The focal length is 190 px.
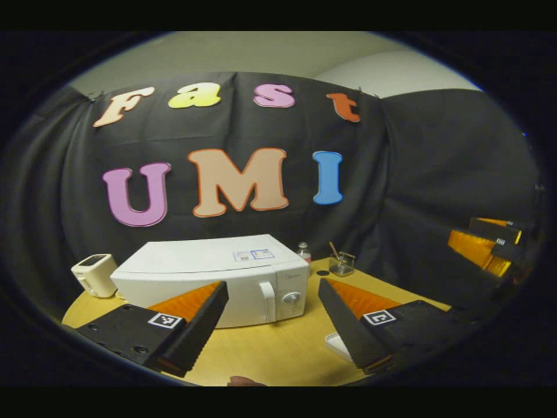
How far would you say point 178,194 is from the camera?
58.5cm

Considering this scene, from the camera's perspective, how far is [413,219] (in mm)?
684

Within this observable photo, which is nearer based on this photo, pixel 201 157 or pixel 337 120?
pixel 201 157

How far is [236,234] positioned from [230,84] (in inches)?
27.61

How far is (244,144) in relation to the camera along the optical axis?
644 mm

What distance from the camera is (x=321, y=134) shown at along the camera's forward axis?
0.74 m

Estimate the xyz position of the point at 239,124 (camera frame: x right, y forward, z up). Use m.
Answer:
(-0.143, 0.629, 0.367)

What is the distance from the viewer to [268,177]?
68.8 centimetres

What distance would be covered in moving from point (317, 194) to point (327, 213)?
10.5 cm

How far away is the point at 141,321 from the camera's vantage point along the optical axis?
0.166 ft

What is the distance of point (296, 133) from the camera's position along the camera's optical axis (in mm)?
705

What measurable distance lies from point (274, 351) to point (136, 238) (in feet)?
2.09

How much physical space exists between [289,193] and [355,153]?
384mm

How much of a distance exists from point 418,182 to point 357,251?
494 mm

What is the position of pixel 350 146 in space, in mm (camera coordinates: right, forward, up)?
(333, 767, 326)

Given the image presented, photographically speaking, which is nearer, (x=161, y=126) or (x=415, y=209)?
(x=161, y=126)

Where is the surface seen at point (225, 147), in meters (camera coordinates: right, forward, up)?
(-0.189, 0.624, 0.255)

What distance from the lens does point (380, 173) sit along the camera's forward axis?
0.78 metres

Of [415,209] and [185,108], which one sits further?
[415,209]

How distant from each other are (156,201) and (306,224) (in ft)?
1.96

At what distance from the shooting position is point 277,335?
317 millimetres
